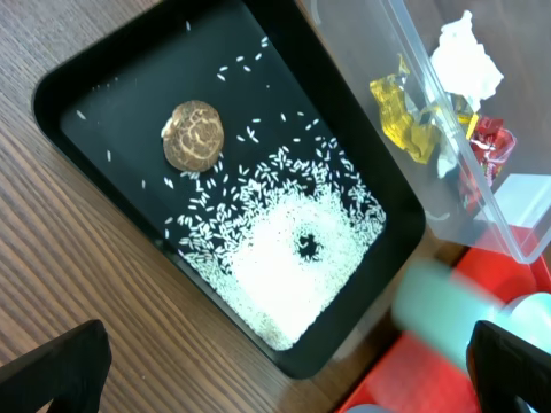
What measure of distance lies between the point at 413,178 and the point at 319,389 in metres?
0.215

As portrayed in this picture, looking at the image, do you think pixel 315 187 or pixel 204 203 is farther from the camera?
pixel 315 187

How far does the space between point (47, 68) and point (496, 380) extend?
27.6cm

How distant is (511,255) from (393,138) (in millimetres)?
142

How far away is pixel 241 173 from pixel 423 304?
0.716ft

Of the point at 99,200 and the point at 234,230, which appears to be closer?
the point at 99,200

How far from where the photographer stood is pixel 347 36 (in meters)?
0.284

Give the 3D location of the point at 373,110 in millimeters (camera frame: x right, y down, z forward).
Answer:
(84, -82, 316)

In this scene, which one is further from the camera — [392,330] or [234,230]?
[392,330]

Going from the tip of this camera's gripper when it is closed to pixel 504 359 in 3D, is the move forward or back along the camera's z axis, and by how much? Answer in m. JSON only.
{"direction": "back", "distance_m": 0.018}

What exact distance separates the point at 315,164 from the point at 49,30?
20.8 centimetres

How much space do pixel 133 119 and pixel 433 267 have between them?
1.082ft

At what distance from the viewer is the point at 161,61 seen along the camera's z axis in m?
0.264

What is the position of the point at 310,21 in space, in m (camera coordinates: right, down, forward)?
(0.030, -0.156, 0.312)

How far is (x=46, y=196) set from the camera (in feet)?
0.783

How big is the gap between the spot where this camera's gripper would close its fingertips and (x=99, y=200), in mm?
201

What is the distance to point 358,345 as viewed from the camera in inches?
14.06

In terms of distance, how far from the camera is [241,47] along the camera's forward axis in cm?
29.0

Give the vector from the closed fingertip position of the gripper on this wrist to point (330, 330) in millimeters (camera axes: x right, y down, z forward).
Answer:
(43, 70, 214)

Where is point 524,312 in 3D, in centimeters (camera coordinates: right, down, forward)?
(32.4, 13.9, 46.7)

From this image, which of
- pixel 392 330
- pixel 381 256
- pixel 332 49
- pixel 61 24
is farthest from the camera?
pixel 392 330

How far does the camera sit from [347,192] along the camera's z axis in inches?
13.36

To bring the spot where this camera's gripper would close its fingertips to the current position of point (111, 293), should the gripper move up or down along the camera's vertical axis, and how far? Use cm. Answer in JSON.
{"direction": "down", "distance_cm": 2.5}

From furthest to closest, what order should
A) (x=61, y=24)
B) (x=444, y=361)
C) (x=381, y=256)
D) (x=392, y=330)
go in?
1. (x=444, y=361)
2. (x=392, y=330)
3. (x=381, y=256)
4. (x=61, y=24)

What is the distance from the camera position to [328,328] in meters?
0.313

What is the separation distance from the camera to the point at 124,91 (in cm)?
25.4

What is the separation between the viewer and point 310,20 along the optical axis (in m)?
0.312
